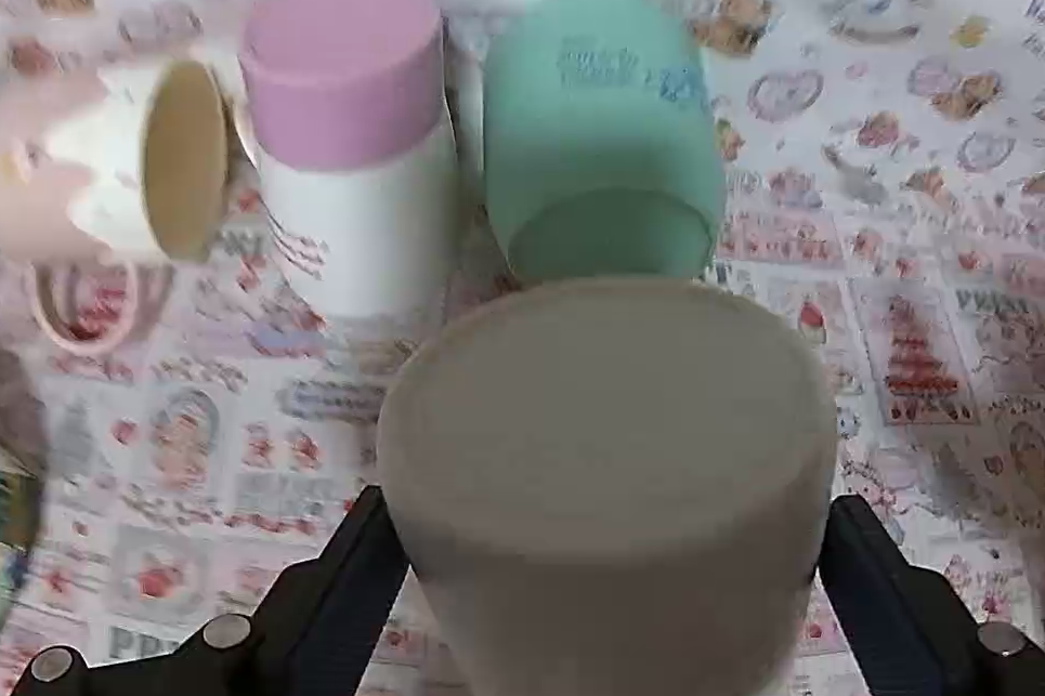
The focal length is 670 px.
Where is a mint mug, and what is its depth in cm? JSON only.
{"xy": [602, 144], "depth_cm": 20.0}
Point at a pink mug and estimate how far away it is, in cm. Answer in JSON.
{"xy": [104, 166], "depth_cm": 17.7}
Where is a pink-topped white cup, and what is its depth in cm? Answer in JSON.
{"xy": [353, 144], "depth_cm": 18.4}
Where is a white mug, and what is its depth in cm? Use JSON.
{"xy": [613, 523], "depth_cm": 8.8}
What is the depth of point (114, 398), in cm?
20.6
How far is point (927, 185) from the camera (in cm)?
34.3
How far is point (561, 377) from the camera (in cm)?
11.3
